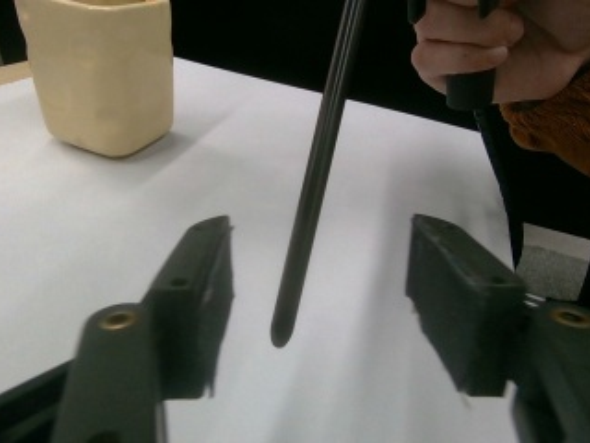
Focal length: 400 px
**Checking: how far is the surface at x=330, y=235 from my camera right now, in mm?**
274 mm, roughly.

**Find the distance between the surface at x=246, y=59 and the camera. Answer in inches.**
31.6 in or so.

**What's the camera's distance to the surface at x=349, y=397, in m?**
0.180 m.

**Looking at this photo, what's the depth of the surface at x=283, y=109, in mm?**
447 mm from the camera.

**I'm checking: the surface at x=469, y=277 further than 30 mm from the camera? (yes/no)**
yes

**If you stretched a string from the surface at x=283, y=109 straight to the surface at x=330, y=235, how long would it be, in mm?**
Best guess: 223 mm.

